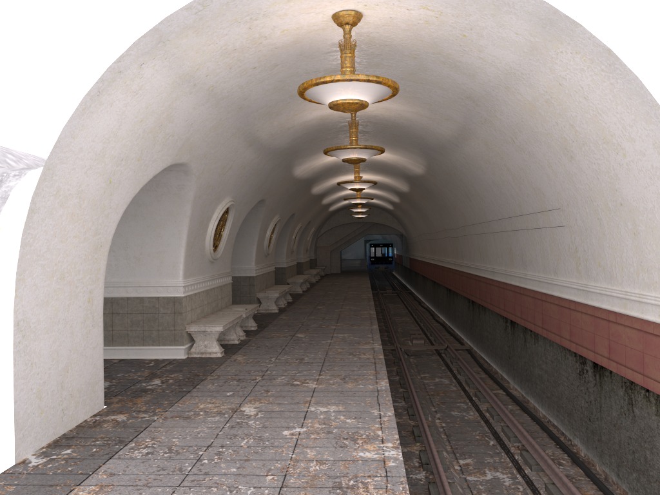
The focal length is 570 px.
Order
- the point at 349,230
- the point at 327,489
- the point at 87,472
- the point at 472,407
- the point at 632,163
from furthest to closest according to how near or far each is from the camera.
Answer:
the point at 349,230, the point at 472,407, the point at 632,163, the point at 87,472, the point at 327,489

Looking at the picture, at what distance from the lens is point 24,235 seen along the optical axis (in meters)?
4.68

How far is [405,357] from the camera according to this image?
1392 centimetres

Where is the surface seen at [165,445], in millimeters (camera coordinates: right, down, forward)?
(-1449, 1744, 5029)

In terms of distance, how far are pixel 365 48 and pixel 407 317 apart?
16.9 m

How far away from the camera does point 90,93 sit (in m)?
4.64

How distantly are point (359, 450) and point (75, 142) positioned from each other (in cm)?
357

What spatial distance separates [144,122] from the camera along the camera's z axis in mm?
5763

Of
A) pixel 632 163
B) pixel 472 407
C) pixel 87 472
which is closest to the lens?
pixel 87 472

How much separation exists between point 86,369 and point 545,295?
21.1 feet

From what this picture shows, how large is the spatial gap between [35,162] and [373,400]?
906 centimetres

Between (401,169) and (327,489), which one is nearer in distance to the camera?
(327,489)

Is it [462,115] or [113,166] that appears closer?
[113,166]

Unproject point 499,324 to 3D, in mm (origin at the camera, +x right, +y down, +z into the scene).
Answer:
(3578, 1629, 12088)

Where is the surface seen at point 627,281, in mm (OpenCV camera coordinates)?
(3085, 351, 5927)

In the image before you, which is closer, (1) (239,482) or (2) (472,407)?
(1) (239,482)

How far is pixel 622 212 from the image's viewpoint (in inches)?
226

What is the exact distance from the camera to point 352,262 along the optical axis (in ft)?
186

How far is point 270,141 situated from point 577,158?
17.4ft

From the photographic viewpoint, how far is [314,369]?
8.03m

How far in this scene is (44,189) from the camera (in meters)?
4.76

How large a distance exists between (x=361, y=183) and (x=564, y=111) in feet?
26.8

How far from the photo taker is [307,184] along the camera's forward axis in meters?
16.8
